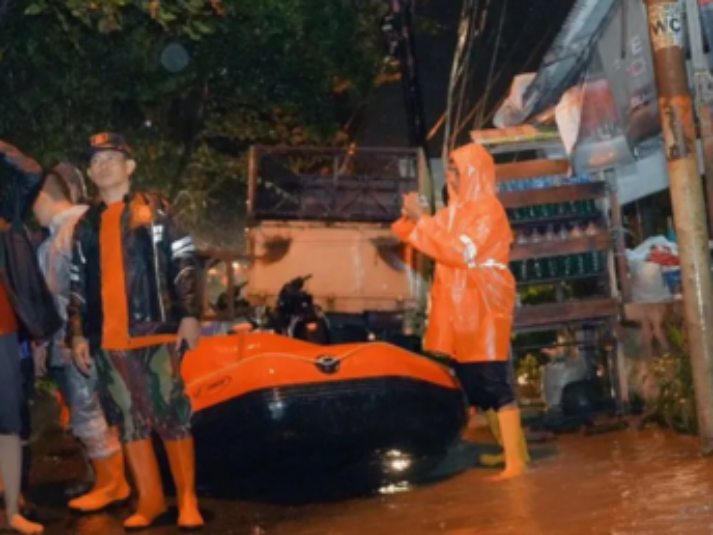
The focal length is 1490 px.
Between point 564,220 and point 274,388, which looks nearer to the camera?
point 274,388

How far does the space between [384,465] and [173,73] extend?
10597 mm

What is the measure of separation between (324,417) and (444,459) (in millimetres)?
1777

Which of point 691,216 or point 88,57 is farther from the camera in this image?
point 88,57

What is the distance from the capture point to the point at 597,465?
933 centimetres

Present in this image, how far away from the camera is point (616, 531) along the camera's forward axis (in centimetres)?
674

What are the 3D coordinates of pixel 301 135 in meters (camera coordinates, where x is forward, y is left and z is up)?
(23.12, 0.85, 2.05)

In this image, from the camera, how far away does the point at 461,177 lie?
30.2 feet

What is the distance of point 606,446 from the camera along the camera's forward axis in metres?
10.4

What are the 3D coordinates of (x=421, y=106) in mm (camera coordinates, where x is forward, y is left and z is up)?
(23510, -1019, 2524)

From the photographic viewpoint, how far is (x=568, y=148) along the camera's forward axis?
13092 mm

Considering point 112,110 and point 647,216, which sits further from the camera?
point 647,216

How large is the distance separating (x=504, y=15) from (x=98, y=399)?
22.1 metres

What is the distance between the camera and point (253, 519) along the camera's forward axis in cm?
826

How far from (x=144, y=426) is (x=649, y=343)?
522 centimetres

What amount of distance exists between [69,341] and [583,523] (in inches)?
116

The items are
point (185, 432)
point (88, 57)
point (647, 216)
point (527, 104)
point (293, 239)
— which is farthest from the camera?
point (647, 216)

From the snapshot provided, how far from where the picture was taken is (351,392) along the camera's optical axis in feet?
29.3

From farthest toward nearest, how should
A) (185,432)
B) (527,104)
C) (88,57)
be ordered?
(88,57), (527,104), (185,432)

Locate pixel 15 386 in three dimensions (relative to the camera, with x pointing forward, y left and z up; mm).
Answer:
(8028, 1867, -655)

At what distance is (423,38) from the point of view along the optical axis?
32119 millimetres

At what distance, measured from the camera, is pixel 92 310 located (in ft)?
26.1

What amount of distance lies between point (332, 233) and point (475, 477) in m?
11.6
